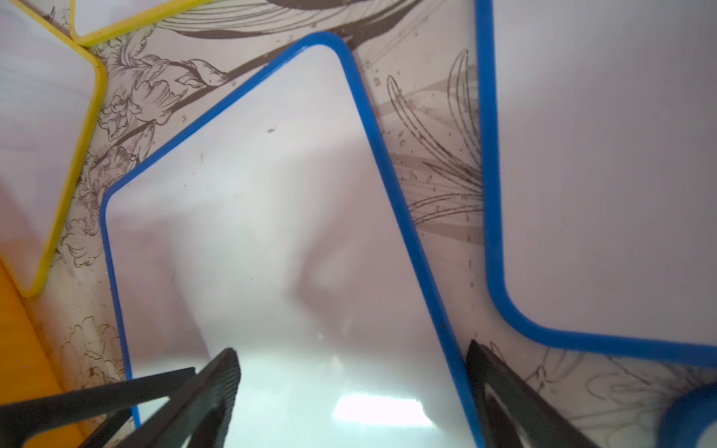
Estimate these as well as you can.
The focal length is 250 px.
To line the gripper up with the board seen at (x=265, y=252), it should move 1.9 inches to the left and 0.5 inches up.
To line the gripper up with the blue-framed whiteboard seen at (x=596, y=75), it should move 3.3 inches to the right and 3.6 inches up.
The blue-framed whiteboard seen at (x=596, y=75) is at a depth of 3.4 inches.
The depth of the board seen at (x=265, y=252) is 5.4 inches.
